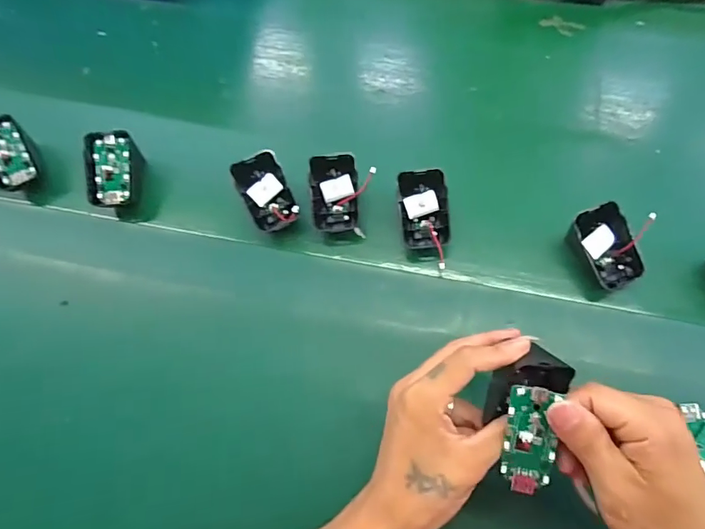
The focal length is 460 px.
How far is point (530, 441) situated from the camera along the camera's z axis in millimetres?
260

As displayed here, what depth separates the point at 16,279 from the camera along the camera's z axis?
1.483 feet

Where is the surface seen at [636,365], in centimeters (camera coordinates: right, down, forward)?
(23.3, 8.3, 34.8)

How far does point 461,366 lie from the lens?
26.6 centimetres

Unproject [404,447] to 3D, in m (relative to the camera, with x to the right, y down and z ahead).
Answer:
(0.033, 0.108, 0.265)

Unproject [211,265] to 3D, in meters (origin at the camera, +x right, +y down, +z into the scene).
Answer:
(-0.129, 0.003, 0.458)

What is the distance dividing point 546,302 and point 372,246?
165 millimetres

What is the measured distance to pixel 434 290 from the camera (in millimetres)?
392

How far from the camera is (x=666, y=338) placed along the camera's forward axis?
13.66 inches

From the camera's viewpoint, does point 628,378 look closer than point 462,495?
No

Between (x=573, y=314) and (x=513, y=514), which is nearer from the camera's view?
(x=513, y=514)

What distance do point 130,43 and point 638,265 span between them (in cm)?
63.7

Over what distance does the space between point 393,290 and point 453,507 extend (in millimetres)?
191

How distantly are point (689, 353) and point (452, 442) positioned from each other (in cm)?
22.5

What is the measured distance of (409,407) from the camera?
0.267 m

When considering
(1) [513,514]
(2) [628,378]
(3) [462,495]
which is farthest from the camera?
(2) [628,378]

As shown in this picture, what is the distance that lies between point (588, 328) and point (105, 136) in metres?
0.472

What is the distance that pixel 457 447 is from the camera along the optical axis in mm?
266

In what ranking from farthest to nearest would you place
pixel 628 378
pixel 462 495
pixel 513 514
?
pixel 628 378, pixel 513 514, pixel 462 495

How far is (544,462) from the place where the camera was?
0.261 metres

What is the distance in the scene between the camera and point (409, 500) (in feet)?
0.851

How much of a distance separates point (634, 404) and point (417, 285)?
0.199m
